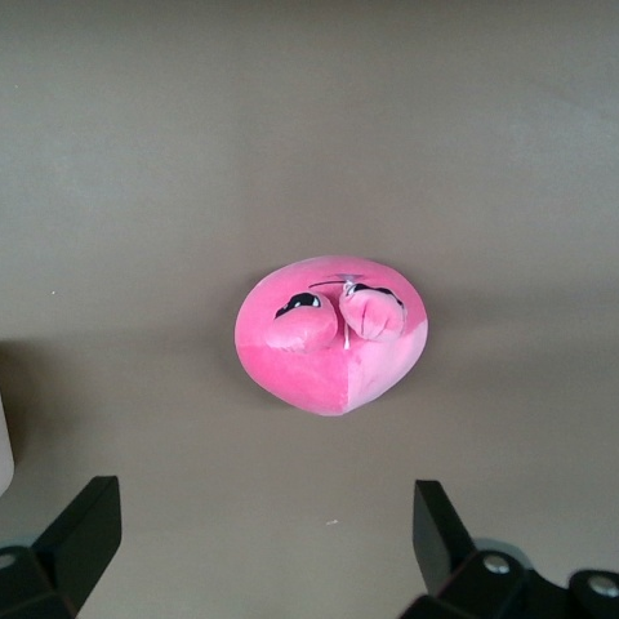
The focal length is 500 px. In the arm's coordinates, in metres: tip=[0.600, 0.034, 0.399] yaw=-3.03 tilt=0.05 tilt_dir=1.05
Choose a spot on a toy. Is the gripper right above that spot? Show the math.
Toy: at (332, 329)
Spot straight below the gripper: (297, 342)
Offset right in the picture ~ 0.027 m
Offset up in the picture ~ 0.010 m
Picture right, in the arm's axes = (cos(yaw), sin(yaw)) = (cos(-3.03), sin(-3.03)) = (-0.994, -0.111)
Picture up, in the arm's axes = (-sin(yaw), cos(yaw)) = (0.111, -0.994)
Move = offset right * picture right + offset up * picture up = 0.027 * (-0.994, -0.111) + 0.010 * (0.111, -0.994) = (-0.026, -0.013) m
Goal = tip + move = (0.600, 0.034) + (-0.026, -0.013) = (0.574, 0.021) m
Distance to move = sqrt((-0.026)**2 + (-0.013)**2) = 0.029 m
Lined up (within 0.02 m)? 0.029 >= 0.02, so no
